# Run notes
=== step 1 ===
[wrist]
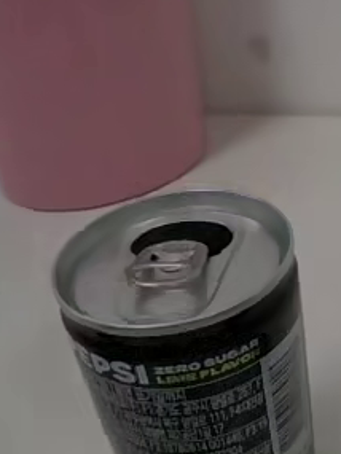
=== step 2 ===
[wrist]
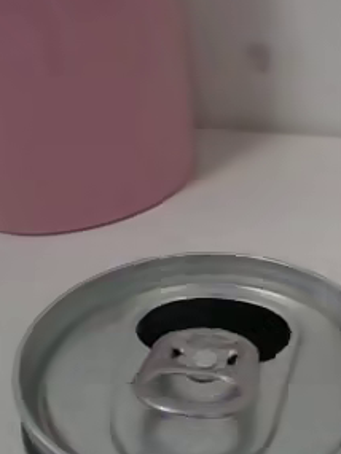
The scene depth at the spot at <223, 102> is 17.0 inches.
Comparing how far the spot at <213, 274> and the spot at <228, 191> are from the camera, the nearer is the spot at <213, 274>.
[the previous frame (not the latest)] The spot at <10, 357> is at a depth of 11.0 inches.
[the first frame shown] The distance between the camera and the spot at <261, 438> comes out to 5.2 inches.
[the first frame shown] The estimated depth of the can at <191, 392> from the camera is 4.8 inches.
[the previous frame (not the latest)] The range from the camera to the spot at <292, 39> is 17.2 inches.
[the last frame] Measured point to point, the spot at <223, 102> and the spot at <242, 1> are 2.7 inches apart.
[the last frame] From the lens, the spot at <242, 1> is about 15.4 inches away.
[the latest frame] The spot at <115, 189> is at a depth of 13.3 inches.
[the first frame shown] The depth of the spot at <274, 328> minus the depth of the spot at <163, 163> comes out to -10.6 inches.
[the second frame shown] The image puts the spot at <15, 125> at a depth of 12.4 inches.
